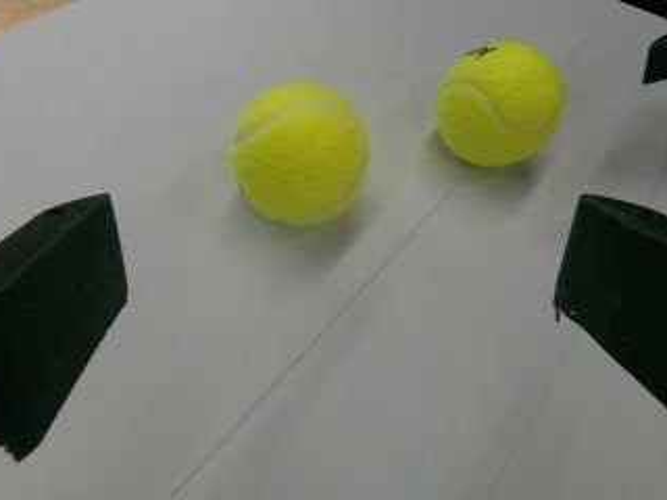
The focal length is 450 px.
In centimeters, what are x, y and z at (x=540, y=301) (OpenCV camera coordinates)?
(10.3, 2.6, 23.0)

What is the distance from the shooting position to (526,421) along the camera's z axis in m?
0.196

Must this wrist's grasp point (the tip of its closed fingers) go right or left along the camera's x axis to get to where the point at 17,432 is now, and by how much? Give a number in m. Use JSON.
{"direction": "left", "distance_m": 0.045}

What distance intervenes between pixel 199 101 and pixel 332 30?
0.404ft

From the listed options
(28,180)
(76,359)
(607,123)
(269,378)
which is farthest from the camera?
(607,123)

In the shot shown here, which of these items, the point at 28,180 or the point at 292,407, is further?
the point at 28,180

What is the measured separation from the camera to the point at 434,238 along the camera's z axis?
9.59 inches

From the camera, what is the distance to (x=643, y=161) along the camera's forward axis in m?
0.296

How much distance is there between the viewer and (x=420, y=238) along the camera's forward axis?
0.795 ft

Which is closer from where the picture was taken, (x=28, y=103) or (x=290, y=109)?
(x=290, y=109)

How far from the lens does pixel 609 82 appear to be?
0.338m

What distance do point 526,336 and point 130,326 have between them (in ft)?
0.601

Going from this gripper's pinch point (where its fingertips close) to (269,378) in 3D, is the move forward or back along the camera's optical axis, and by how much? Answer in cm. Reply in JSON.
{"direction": "forward", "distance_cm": 8.5}

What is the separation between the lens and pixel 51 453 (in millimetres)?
166

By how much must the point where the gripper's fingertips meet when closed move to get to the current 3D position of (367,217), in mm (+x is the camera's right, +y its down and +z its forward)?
(19, -13, 138)

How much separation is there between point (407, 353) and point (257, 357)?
0.067 metres

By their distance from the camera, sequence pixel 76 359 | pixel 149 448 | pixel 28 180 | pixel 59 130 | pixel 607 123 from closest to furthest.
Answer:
1. pixel 76 359
2. pixel 149 448
3. pixel 28 180
4. pixel 59 130
5. pixel 607 123

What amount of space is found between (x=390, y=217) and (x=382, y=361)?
0.081 m

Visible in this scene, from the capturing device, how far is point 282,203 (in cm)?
20.0

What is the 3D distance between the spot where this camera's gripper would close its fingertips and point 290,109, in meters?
0.101

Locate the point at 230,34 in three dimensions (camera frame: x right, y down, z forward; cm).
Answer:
(-7.4, -15.5, 32.0)

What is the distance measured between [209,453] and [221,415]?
1.5 cm

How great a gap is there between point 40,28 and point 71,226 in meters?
0.316

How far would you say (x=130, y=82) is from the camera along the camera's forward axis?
28.2cm

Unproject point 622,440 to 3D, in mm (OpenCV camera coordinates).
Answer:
(123, 81, 197)

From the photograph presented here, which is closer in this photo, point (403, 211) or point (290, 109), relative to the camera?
point (290, 109)

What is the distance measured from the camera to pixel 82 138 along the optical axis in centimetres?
25.2
